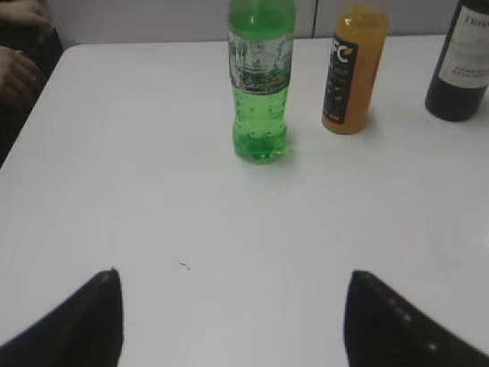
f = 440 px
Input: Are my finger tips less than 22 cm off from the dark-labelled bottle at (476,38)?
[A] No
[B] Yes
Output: A
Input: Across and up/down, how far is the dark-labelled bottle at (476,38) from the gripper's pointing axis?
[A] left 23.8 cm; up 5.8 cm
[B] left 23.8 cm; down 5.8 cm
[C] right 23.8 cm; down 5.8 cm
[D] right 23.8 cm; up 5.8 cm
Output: D
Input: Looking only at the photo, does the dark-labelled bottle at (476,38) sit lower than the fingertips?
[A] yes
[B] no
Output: B
